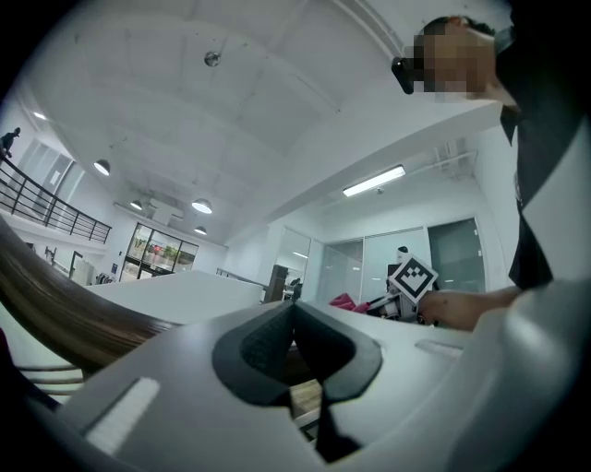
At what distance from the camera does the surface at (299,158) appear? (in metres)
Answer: The z-distance from the camera to the surface at (299,158) is 2.01 metres.
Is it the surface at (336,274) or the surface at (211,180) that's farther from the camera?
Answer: Measured from the camera, the farther of the surface at (336,274) and the surface at (211,180) is the surface at (211,180).
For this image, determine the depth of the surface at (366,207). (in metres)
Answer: From the viewpoint of this photo, the surface at (366,207) is 2.86 metres away.
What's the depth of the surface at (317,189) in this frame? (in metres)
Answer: From the lens, the surface at (317,189) is about 1.45 metres away.
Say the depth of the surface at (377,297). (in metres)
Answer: From where the picture was taken, the surface at (377,297) is about 2.11 metres away.
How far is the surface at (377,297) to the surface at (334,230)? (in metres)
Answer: Between the surface at (377,297) and the surface at (334,230), the distance is 1.84 metres.
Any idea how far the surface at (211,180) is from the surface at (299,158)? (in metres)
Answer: Between the surface at (211,180) and the surface at (299,158), the distance is 2.84 metres.
